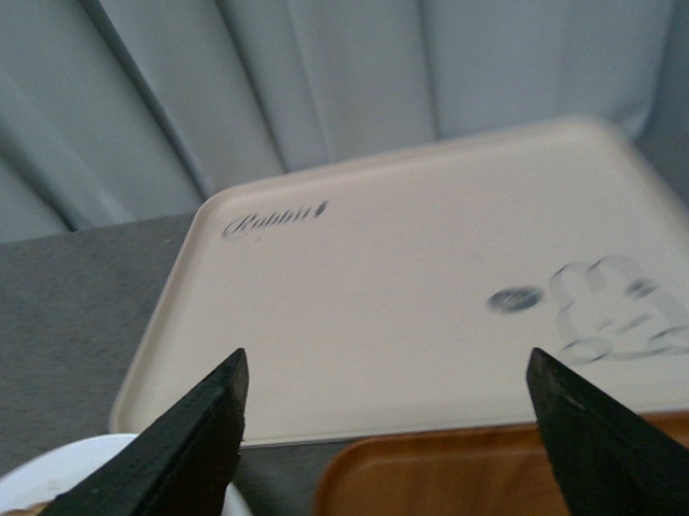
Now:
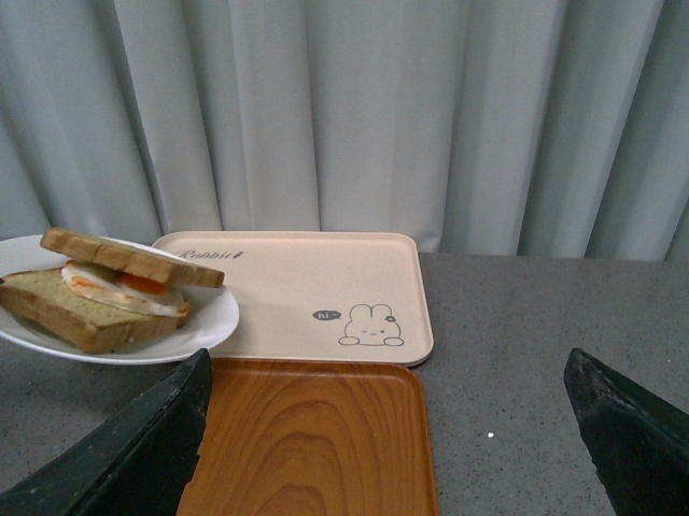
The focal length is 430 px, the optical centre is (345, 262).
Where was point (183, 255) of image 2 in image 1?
[241, 225]
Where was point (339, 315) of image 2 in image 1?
[540, 295]
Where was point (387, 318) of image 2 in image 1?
[636, 286]
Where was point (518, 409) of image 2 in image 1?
out of view
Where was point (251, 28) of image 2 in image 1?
out of view
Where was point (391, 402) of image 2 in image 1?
out of view
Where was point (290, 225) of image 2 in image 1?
[391, 142]
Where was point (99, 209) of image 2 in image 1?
[108, 183]
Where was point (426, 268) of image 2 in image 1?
[653, 167]
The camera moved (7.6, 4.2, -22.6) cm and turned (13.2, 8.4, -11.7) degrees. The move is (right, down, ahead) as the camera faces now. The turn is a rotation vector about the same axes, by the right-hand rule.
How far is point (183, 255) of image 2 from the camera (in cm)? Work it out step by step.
Same point in image 1: (241, 225)
Lens distortion: small
With the camera's turn undone = (241, 225) rotated by (-13.2, -8.4, 11.7) degrees = (171, 297)
Disparity in y = 297 - 255 = 42 px
Pixels from centre = 297 - 262 = 35 px
Depth = (focal length * move down - pixels from centre * move ahead) / disparity = (430 * 4.2 - 35 * (-22.6)) / 42 = (1806 - (-791)) / 42 = 2597 / 42 = 61.8 cm
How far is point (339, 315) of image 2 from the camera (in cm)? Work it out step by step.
Same point in image 1: (540, 295)
Lens distortion: small
With the camera's turn undone = (540, 295) rotated by (-13.2, -8.4, 11.7) degrees = (456, 427)
Disparity in x = 456 - 339 = 117 px
Pixels from centre = 456 - 345 = 111 px
Depth = (focal length * move right - pixels from centre * move ahead) / disparity = (430 * 7.6 - 111 * (-22.6)) / 117 = (3268 - (-2508.6)) / 117 = 5776.6 / 117 = 49.4 cm
